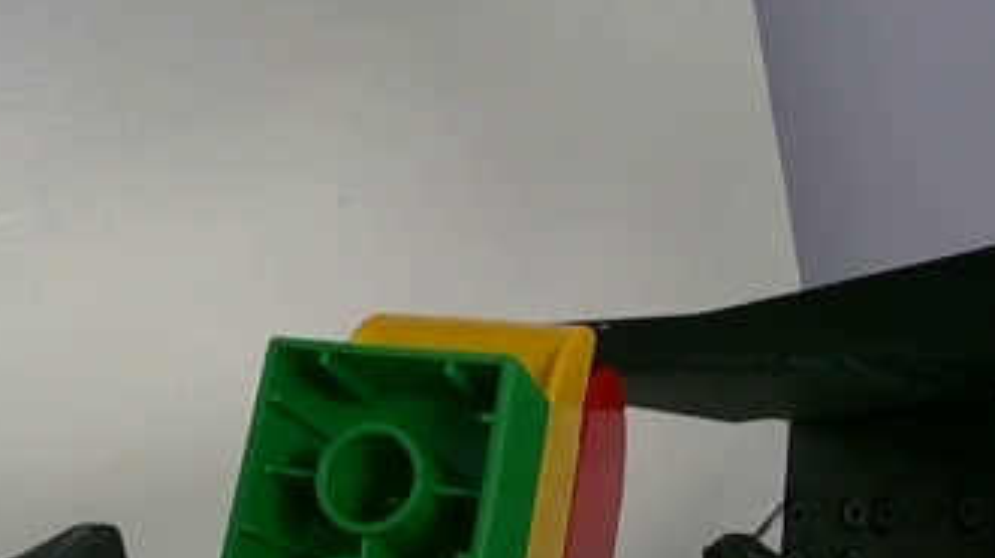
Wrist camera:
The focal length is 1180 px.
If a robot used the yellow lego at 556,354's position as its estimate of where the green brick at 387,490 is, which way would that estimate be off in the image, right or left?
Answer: right
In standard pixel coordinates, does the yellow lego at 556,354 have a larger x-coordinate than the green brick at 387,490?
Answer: yes
